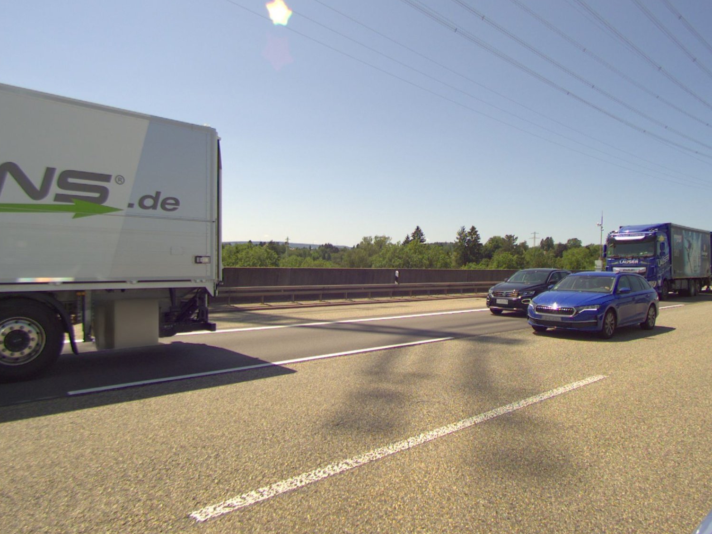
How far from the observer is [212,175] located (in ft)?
25.1

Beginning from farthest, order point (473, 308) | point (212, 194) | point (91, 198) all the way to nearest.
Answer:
point (473, 308) > point (212, 194) > point (91, 198)

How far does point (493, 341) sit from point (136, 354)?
6729 mm

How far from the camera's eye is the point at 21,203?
5978 mm

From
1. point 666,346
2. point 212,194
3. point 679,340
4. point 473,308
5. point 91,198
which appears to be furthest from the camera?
point 473,308

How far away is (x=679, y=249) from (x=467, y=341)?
21700 mm

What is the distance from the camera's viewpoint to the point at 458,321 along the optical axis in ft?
43.4

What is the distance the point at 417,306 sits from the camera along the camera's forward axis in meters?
18.4

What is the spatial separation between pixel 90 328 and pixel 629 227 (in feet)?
84.1

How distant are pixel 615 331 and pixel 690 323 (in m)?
4.48

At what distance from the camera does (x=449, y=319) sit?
44.1 ft

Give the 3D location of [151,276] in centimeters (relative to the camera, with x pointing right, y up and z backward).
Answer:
(-305, -14, -701)

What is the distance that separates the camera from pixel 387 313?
15.3 metres

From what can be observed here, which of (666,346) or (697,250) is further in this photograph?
(697,250)

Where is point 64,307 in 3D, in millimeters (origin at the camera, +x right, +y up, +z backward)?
(-4910, -650, -7918)

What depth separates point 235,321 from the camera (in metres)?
12.8

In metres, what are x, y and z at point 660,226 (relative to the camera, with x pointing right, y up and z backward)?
(15.71, 2.00, -24.16)

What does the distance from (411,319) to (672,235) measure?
736 inches

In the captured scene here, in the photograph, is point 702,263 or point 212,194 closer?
point 212,194

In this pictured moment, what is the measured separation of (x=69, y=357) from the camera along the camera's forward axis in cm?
768

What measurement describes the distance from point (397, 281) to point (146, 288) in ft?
53.7

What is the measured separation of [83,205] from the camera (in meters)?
6.44
